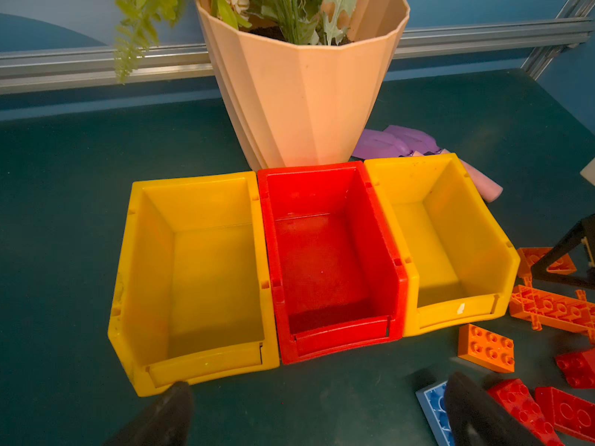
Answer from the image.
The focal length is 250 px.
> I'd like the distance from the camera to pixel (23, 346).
25.4cm.
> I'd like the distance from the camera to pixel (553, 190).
38.0cm.
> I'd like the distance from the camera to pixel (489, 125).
45.4cm.
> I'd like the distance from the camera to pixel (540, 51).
53.1cm.
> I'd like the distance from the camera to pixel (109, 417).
22.5cm.
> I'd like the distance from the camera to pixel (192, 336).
25.8cm.
